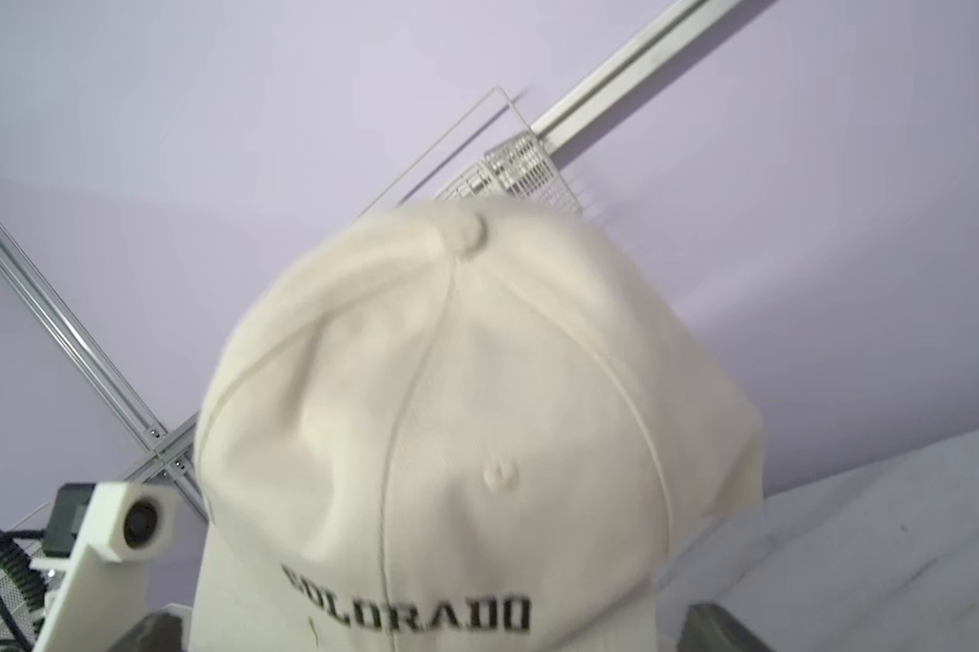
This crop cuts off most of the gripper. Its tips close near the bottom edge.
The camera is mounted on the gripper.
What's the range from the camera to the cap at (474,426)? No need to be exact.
It's about 140 millimetres away.
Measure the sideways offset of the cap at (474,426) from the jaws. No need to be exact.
12 millimetres right.
